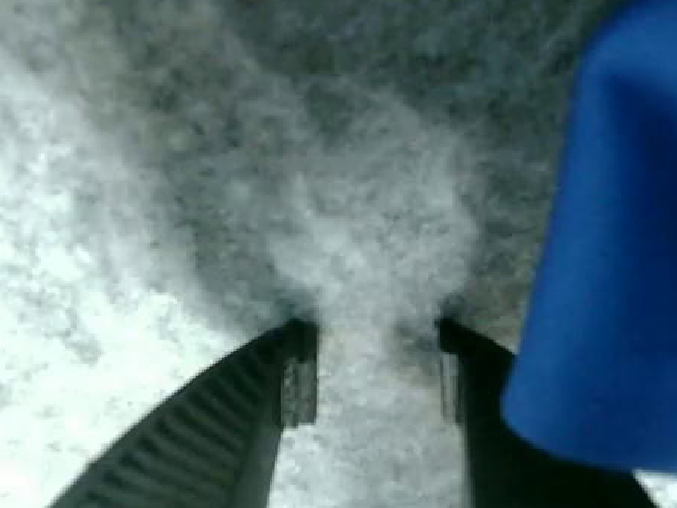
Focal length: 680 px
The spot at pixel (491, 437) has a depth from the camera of 10 centimetres.
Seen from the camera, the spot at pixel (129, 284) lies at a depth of 13 centimetres.
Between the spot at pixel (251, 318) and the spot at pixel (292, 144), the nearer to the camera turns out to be the spot at pixel (292, 144).
